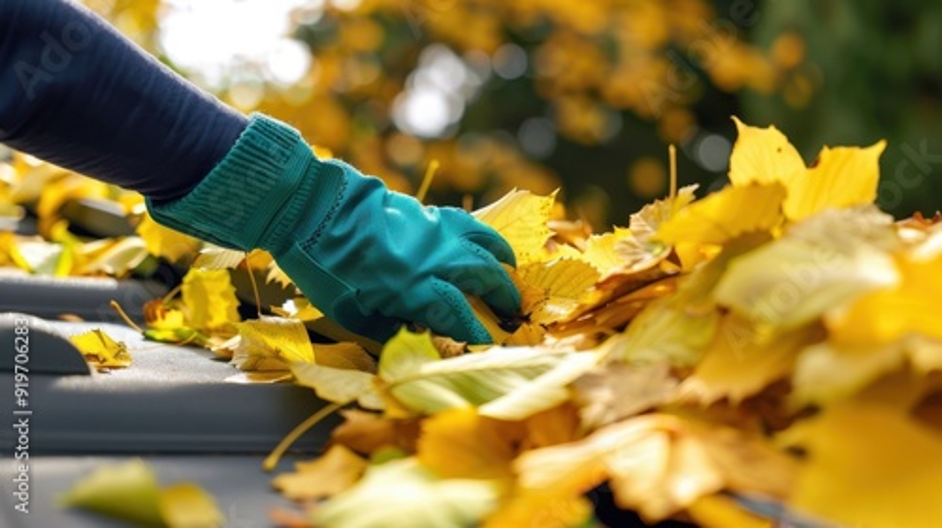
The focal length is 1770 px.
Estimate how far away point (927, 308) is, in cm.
68.0
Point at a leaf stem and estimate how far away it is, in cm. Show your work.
Location: (298, 434)
Edge pixels: (262, 466), (349, 402)
Size in the image = sqrt((349 - 262)^2 + (466 - 402)^2) = 108 px
Actual size ≈ 5.0 cm
Depth = focal length * actual size / size in the image = 1770 * 5.0 / 108 = 81.9 cm
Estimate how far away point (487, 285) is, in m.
1.007
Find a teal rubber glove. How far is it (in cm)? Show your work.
Location: (347, 238)
Edge pixels: (151, 200), (517, 310)
Size in the image = sqrt((517 - 151)^2 + (310 - 200)^2) = 382 px
Actual size ≈ 21.8 cm
Depth = focal length * actual size / size in the image = 1770 * 21.8 / 382 = 101.0 cm
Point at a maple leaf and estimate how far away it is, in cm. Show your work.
Location: (656, 464)
Edge pixels: (515, 466), (792, 462)
Size in the image = sqrt((792 - 515)^2 + (466 - 462)^2) = 277 px
Actual size ≈ 11.0 cm
Depth = focal length * actual size / size in the image = 1770 * 11.0 / 277 = 70.3 cm
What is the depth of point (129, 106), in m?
0.986
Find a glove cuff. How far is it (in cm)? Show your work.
Location: (242, 187)
Edge pixels: (185, 232), (300, 138)
Size in the image = sqrt((300 - 185)^2 + (232 - 138)^2) = 149 px
Actual size ≈ 8.4 cm
Depth = focal length * actual size / size in the image = 1770 * 8.4 / 149 = 99.8 cm
